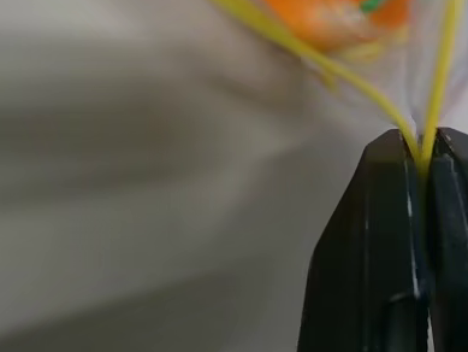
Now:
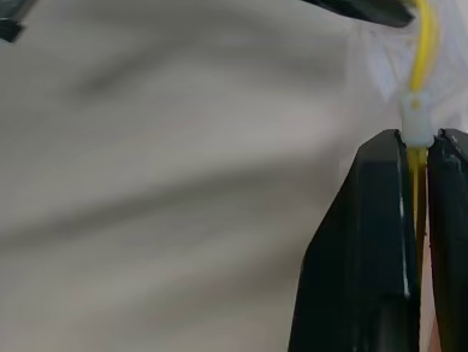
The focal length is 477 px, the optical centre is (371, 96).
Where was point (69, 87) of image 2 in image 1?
out of view
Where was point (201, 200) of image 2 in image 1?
out of view
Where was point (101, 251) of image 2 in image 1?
out of view
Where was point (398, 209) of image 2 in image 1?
on the gripper
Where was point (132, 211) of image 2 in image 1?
out of view
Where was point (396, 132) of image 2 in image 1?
on the gripper
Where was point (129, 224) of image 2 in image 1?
out of view
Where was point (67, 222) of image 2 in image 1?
out of view
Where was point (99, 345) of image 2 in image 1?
out of view
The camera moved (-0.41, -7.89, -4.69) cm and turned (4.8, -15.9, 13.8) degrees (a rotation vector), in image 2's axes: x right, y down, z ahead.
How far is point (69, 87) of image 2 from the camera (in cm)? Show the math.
In image 1: out of view, so can't triangulate
Estimated depth ≈ 17.0 cm
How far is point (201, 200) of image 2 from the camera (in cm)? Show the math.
In image 1: out of view, so can't triangulate
Estimated depth ≈ 16.6 cm
